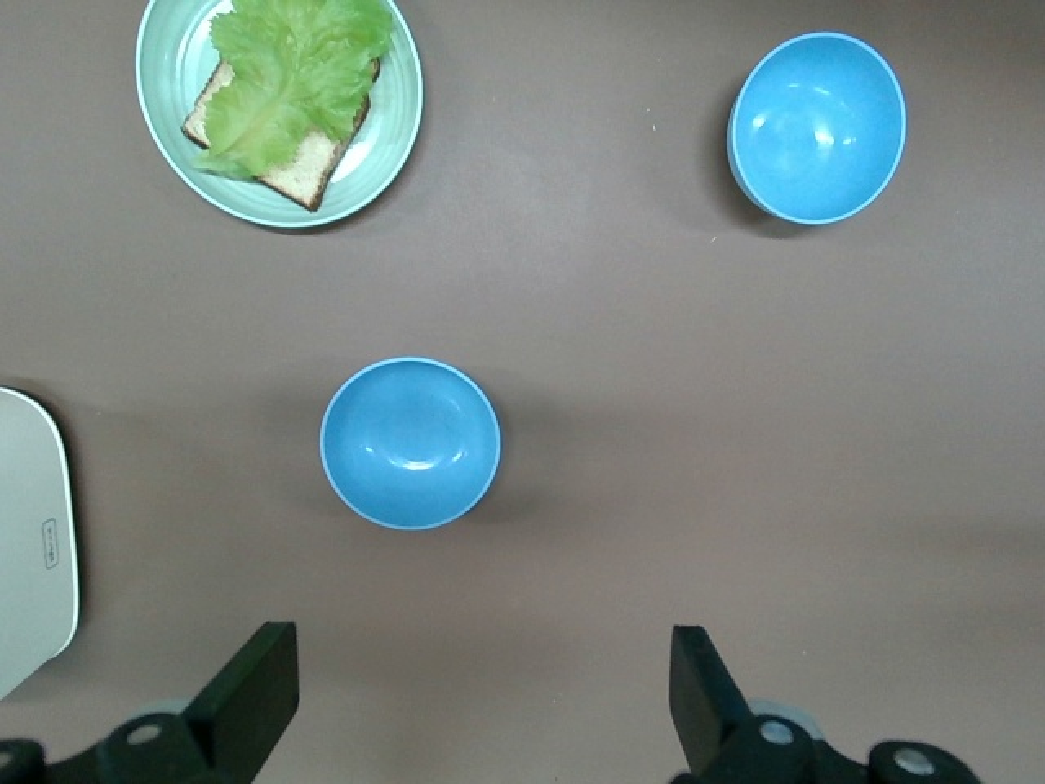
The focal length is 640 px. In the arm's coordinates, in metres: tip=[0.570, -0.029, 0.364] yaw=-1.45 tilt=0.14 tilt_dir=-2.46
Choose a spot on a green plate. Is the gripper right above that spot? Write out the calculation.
Green plate: at (395, 133)
Where the gripper would land: (481, 394)
Offset right in the image ~ -0.058 m
Offset up in the image ~ 0.194 m
Image right, in the arm's axes = (cos(yaw), sin(yaw)) = (cos(-1.45), sin(-1.45)) = (0.121, -0.993)
Image up, in the arm's axes = (-sin(yaw), cos(yaw)) = (0.993, 0.121)
Move = offset right * image right + offset up * image up = -0.058 * (0.121, -0.993) + 0.194 * (0.993, 0.121) = (0.186, 0.081) m
Goal = tip + move = (0.570, -0.029) + (0.186, 0.081) = (0.756, 0.052) m
Length of the move = sqrt(0.186**2 + 0.081**2) = 0.203 m
Lined up (within 0.02 m)? 0.203 >= 0.02, so no
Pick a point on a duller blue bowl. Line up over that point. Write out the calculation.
Duller blue bowl: at (410, 443)
Where the gripper would land: (481, 394)
Offset right in the image ~ -0.059 m
Offset up in the image ~ -0.048 m
Image right, in the arm's axes = (cos(yaw), sin(yaw)) = (cos(-1.45), sin(-1.45)) = (0.121, -0.993)
Image up, in the arm's axes = (-sin(yaw), cos(yaw)) = (0.993, 0.121)
Move = offset right * image right + offset up * image up = -0.059 * (0.121, -0.993) + (-0.048) * (0.993, 0.121) = (-0.055, 0.053) m
Goal = tip + move = (0.570, -0.029) + (-0.055, 0.053) = (0.515, 0.024) m
Length of the move = sqrt((-0.055)**2 + 0.053**2) = 0.076 m
Lined up before the move (within 0.02 m)? 0.076 >= 0.02, so no
